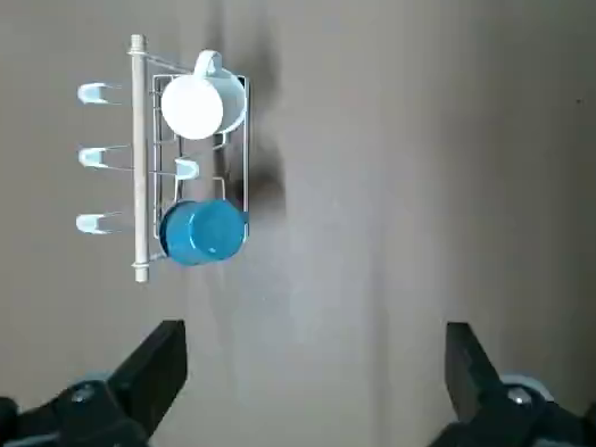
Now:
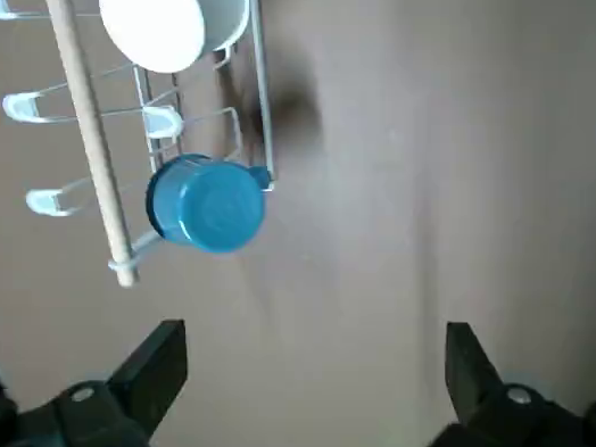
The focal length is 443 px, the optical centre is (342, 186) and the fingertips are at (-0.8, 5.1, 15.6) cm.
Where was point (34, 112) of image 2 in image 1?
[99, 160]
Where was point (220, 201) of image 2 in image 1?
[215, 228]
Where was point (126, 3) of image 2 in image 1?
[178, 99]
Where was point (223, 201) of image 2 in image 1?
[217, 227]
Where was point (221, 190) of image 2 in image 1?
[217, 219]
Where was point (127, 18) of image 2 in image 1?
[178, 107]
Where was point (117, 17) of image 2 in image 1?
[170, 106]
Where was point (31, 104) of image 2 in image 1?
[98, 155]
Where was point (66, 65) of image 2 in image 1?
[135, 129]
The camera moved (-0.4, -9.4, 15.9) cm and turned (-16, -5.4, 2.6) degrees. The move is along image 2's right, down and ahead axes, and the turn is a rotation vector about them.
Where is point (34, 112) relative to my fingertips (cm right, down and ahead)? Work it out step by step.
Same point in image 1: (99, 160)
Lens distortion: small
Without the rotation = (99, 160) rotated by (16, 5.4, -2.6) degrees = (136, 45)
Parallax in x = 136 - 34 = 102 px
Pixels from centre = 136 - 342 = -206 px
Depth = (focal length * move right - pixels from centre * move ahead) / parallax = (443 * (-0.4) - (-206) * 15.9) / 102 = (-177.2 - (-3275.4)) / 102 = 3098.2 / 102 = 30.4 cm
Right of the camera ~ -21.4 cm
Down from the camera ~ -5.1 cm
From the fingertips = (right, down, depth) - fingertips = (-21.4, -5.1, 30.4) - (-0.8, 5.1, 15.6) = (-20.6, -10.2, 14.8) cm
Between the fingers? no
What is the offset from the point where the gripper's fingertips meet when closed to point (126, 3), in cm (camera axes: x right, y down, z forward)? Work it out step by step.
Same point in image 1: (178, 99)
Lens distortion: small
Without the rotation = (178, 99) rotated by (16, 5.4, -2.6) degrees = (204, -28)
Parallax in x = 204 - 126 = 78 px
Pixels from centre = 204 - 342 = -138 px
Depth = (focal length * move right - pixels from centre * move ahead) / parallax = (443 * (-0.4) - (-138) * 15.9) / 78 = (-177.2 - (-2194.2)) / 78 = 2017 / 78 = 25.9 cm
Right of the camera = (x - centre x) * depth / focal length = (126 - 342) * 25.9 / 443 = -12.6 cm
Down from the camera = (y - centre y) * depth / focal length = (3 - 186) * 25.9 / 443 = -10.7 cm
From the fingertips = (right, down, depth) - fingertips = (-12.6, -10.7, 25.9) - (-0.8, 5.1, 15.6) = (-11.8, -15.8, 10.3) cm
Between the fingers? no
